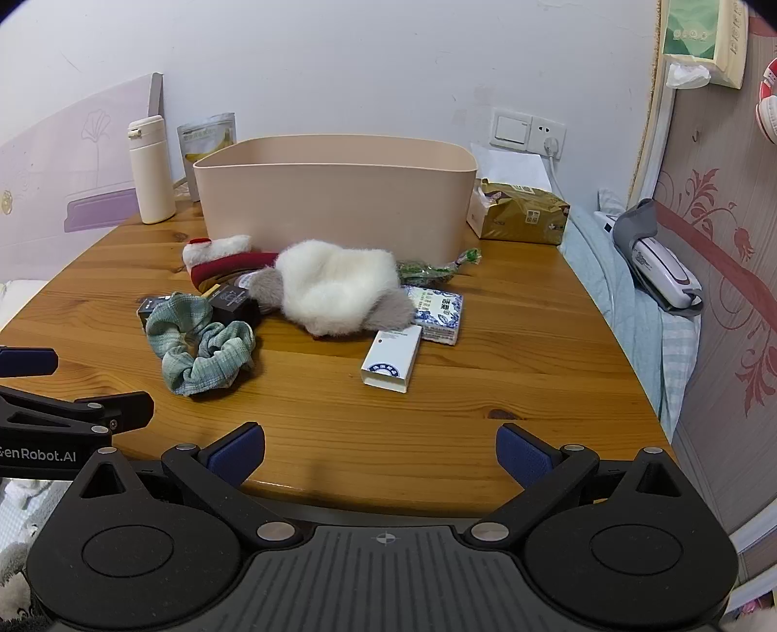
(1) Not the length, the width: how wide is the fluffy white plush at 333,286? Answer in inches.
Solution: 3.5
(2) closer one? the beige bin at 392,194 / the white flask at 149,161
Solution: beige bin
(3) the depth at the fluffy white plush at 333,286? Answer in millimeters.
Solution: 273
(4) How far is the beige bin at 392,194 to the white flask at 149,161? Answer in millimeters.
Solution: 417
